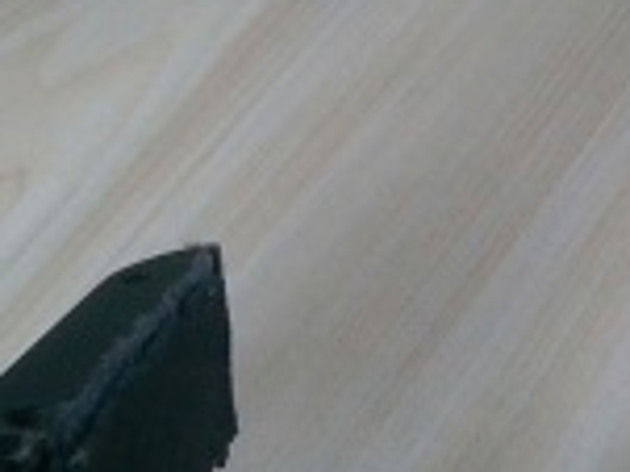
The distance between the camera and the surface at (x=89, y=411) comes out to 7.3 centimetres.
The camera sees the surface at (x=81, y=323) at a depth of 8.4 centimetres.
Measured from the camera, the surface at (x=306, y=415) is 15.1 centimetres away.
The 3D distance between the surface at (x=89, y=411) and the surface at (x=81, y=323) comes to 1.3 centimetres.
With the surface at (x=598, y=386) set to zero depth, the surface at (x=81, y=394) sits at -7.2 centimetres.
